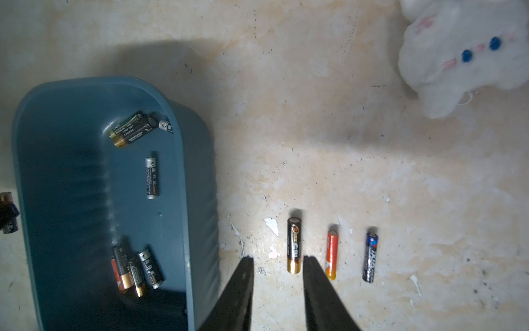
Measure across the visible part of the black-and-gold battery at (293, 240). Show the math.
Actual size ≈ 5.1 cm
Edges: (293, 273), (294, 217)
Apparent size = sqrt((294 - 293)^2 + (273 - 217)^2) = 56 px
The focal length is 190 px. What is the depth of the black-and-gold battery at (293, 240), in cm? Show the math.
Distance = focal length * actual size / apparent size = 190 * 5.1 / 56 = 17.3 cm
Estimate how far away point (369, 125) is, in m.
0.169
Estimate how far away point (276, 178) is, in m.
0.188
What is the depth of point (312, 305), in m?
0.074
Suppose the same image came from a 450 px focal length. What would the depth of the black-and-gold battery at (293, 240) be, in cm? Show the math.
Distance = focal length * actual size / apparent size = 450 * 5.1 / 56 = 41.0 cm
